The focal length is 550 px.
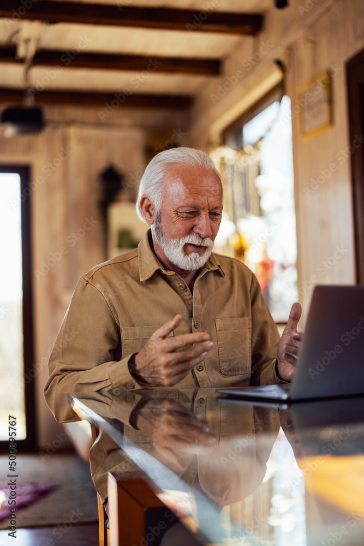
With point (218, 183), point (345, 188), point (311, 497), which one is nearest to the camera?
point (311, 497)

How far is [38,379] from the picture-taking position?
542cm

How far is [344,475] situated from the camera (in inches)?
26.0

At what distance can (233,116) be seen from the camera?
4637 millimetres

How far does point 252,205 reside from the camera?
435 centimetres

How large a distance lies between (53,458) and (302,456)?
15.6ft

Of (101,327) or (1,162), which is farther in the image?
(1,162)

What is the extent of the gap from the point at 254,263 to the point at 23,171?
8.87 ft

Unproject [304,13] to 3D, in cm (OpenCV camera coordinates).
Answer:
(71, -150, 320)

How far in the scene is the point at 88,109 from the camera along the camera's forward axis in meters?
5.66

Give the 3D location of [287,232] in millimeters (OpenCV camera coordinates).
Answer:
(719, -272, 3760)

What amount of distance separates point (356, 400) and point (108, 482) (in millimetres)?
572

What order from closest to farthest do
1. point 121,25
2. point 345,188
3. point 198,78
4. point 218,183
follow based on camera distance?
point 218,183 < point 345,188 < point 121,25 < point 198,78

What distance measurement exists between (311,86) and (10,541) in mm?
2899

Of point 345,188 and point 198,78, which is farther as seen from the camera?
point 198,78

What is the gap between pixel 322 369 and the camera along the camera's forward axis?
3.82 feet

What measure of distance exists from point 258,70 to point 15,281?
3087 millimetres

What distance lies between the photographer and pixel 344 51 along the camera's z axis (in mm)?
2852

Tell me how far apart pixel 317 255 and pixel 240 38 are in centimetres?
202

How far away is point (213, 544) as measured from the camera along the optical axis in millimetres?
537

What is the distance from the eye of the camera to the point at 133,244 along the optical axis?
5.46 meters

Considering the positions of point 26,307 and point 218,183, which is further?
point 26,307

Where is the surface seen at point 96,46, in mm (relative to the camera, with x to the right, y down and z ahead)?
(-679, -1798, 4391)
